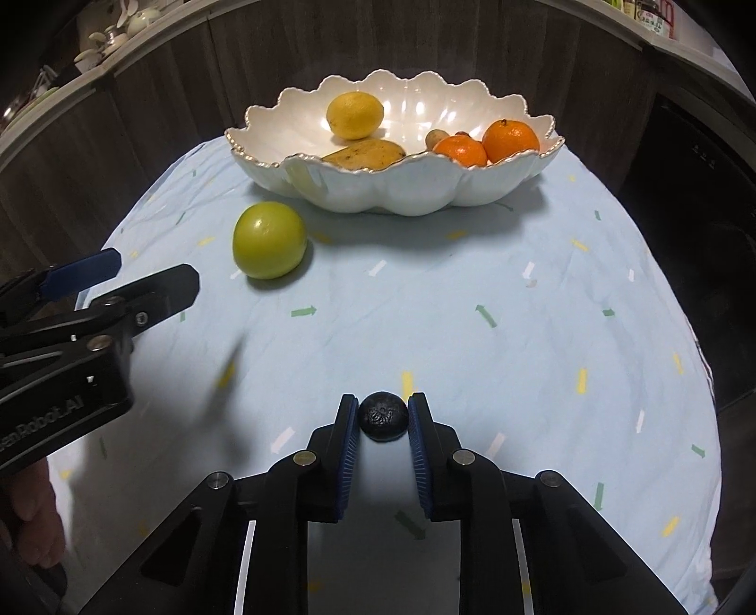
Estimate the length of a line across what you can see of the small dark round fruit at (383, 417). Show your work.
Physical size ≈ 2.1 cm
Edges: (383, 391), (383, 442)
Apparent size = 442 − 391 = 51 px
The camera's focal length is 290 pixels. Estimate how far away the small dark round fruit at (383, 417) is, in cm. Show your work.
Distance from the camera = focal length × physical size / apparent size = 290 × 2.1 / 51 = 11.9 cm
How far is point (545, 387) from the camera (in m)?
0.129
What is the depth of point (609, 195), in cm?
20.9
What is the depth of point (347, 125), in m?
0.234
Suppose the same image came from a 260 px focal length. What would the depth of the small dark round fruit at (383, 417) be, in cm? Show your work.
Distance from the camera = focal length × physical size / apparent size = 260 × 2.1 / 51 = 10.7 cm
